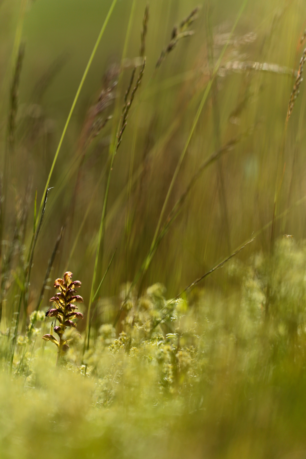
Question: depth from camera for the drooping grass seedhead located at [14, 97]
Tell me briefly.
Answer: 60.0 cm, roughly.

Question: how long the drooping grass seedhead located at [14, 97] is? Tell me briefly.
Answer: About 14.2 cm, I think.

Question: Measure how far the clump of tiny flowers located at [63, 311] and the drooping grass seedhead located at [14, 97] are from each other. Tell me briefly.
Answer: approx 30.8 cm

